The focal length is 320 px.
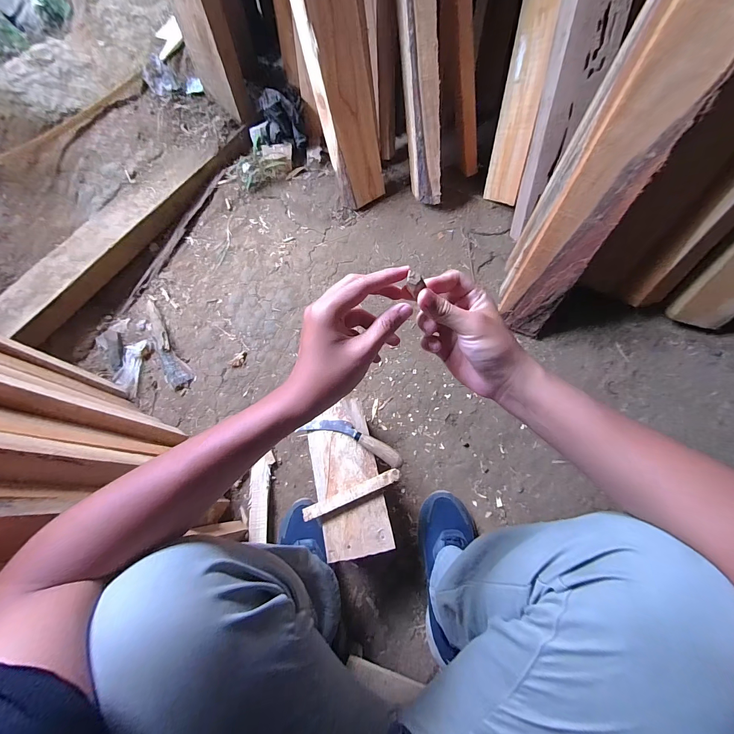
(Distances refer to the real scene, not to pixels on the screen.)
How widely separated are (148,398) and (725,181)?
132.7cm

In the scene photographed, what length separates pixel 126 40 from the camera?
96.8 centimetres

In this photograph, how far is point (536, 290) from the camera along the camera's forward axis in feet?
2.471

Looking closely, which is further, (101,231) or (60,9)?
(60,9)

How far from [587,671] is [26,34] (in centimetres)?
208.1

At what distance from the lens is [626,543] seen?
0.262m

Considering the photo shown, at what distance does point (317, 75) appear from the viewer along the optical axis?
73.5 centimetres

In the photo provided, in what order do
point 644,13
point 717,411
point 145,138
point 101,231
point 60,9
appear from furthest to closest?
1. point 60,9
2. point 145,138
3. point 101,231
4. point 717,411
5. point 644,13

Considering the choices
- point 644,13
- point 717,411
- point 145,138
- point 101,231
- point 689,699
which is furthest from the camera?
point 145,138

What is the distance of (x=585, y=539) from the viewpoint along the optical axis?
29.3 centimetres

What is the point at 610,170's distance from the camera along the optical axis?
1.937ft

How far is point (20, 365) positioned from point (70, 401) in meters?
0.123

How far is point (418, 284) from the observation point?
0.288m

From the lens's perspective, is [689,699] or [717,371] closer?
[689,699]

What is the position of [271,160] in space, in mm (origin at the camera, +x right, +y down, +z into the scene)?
(-298, -643, 1009)

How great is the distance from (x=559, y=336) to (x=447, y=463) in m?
0.449

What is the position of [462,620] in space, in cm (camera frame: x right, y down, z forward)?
(14.1, 37.4, 47.7)

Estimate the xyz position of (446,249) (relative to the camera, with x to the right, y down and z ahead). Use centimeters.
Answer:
(23.0, -34.1, 93.8)

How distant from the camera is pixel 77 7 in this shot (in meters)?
1.075

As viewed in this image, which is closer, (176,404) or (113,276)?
(176,404)

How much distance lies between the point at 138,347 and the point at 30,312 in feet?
0.706

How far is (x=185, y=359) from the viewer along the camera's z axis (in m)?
0.811

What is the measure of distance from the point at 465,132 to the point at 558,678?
1142 millimetres
